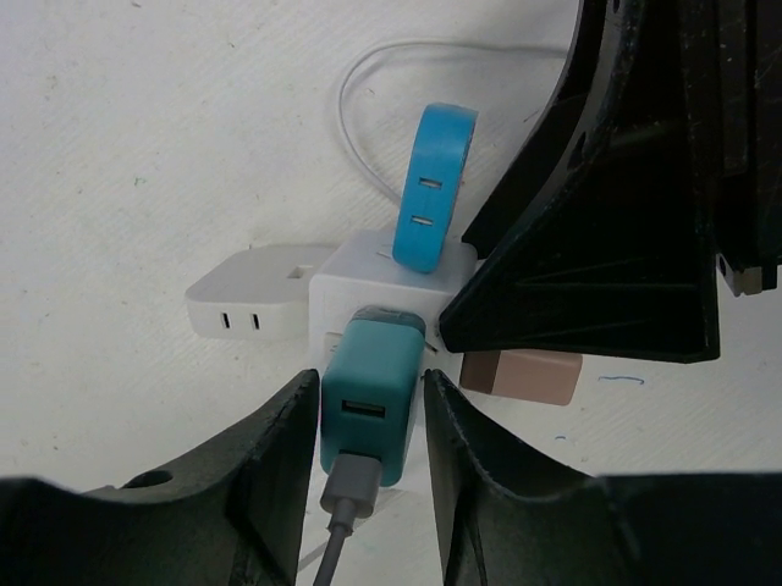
**Moving the teal plug at [370, 379] horizontally to reach the white plug at [251, 298]: right or left?**
left

**If the gripper moves 100 mm straight forward, do its fingertips undershoot the position level with the white plug at [251, 298]?**
no

